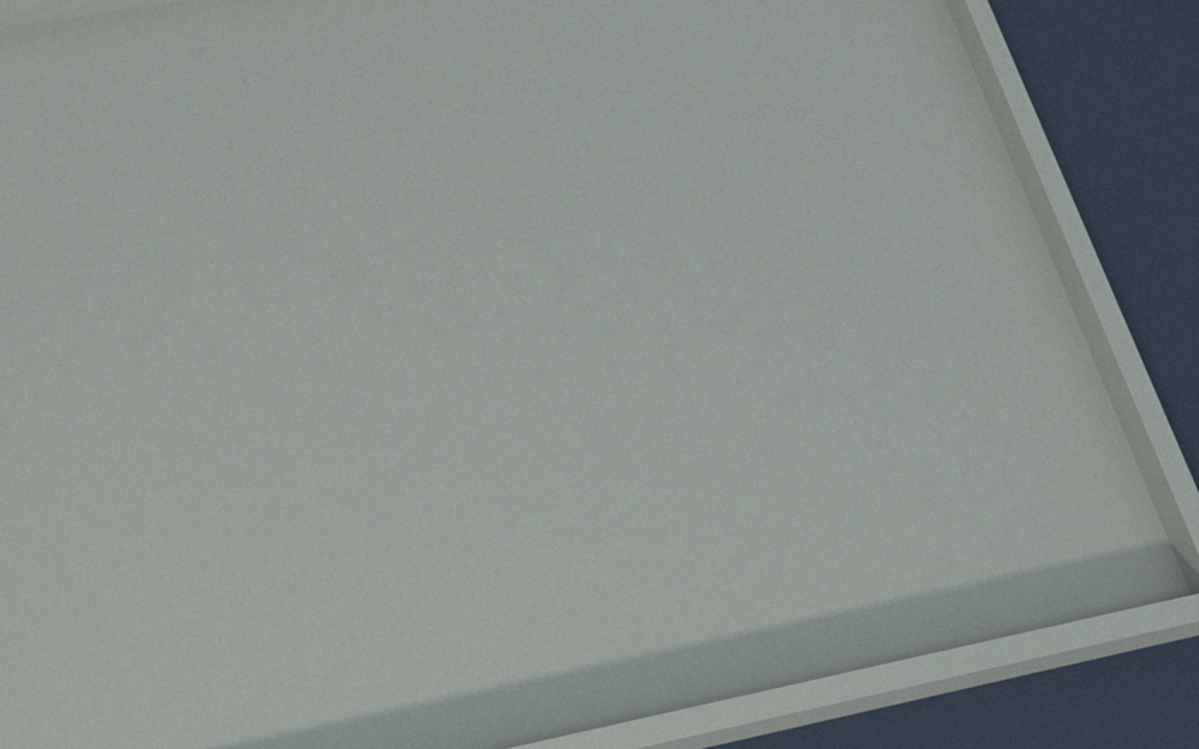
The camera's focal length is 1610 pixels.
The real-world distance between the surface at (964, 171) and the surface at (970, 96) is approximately 20 mm.
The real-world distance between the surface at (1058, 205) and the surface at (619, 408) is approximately 99 mm.
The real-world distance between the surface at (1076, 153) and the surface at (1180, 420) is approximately 65 mm.
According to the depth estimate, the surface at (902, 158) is 341 mm from the camera.
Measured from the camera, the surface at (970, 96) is 349 mm away.
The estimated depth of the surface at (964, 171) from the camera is 340 mm.
